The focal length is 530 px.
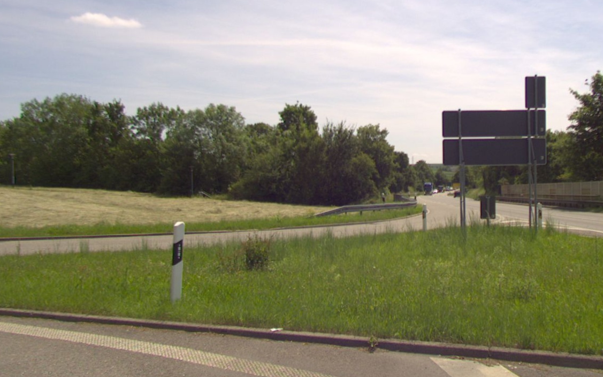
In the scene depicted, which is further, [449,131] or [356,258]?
[449,131]

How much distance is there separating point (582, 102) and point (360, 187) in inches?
794

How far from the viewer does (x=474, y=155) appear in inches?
583

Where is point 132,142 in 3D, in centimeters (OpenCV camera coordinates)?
(-1987, -535, 6656)

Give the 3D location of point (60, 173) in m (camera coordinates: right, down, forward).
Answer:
(-28.43, -1.75, 67.92)

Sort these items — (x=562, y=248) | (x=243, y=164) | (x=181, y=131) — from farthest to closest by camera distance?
1. (x=181, y=131)
2. (x=243, y=164)
3. (x=562, y=248)

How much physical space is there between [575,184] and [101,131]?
173ft

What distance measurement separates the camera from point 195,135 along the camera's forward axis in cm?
5931

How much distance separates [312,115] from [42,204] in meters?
47.1

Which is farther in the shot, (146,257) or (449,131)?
(449,131)

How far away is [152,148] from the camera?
65.5 m

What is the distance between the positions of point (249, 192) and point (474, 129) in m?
39.3

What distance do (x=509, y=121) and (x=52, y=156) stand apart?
6513cm

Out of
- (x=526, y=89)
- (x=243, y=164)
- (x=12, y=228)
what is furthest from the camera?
(x=243, y=164)

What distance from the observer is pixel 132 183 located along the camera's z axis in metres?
63.7

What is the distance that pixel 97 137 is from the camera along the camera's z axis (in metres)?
65.7

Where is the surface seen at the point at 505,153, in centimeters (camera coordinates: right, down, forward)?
(584, -97, 1469)

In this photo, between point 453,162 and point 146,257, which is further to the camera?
point 453,162

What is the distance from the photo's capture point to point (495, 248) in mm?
10617

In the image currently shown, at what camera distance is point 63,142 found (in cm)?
6911

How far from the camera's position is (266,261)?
875 cm

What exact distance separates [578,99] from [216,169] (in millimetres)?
36811

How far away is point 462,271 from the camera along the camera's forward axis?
8.83 metres
